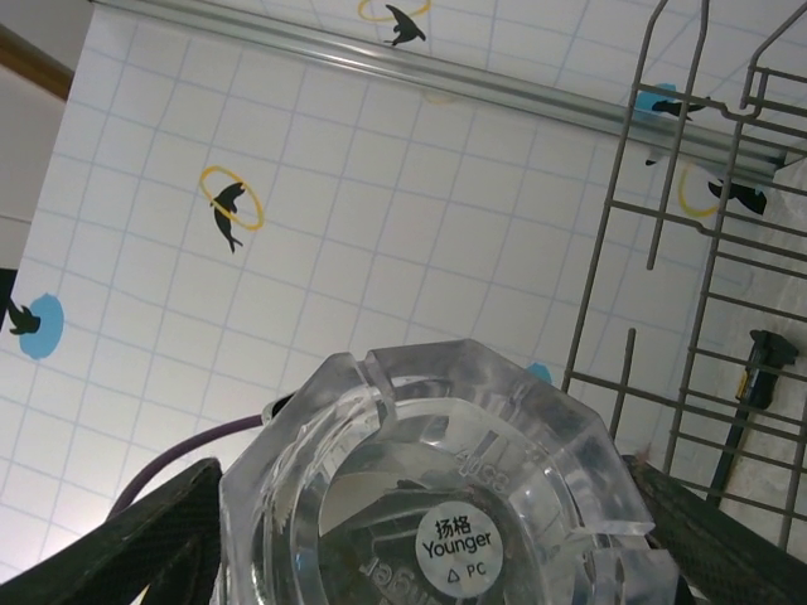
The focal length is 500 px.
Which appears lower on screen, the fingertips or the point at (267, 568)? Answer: the point at (267, 568)
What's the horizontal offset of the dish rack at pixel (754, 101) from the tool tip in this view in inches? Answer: right: 9.5 inches
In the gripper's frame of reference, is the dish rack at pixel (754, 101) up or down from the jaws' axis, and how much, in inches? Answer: up: 2.0 inches
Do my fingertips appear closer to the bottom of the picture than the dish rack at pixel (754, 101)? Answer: yes
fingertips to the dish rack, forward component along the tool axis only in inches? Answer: 12.1 inches
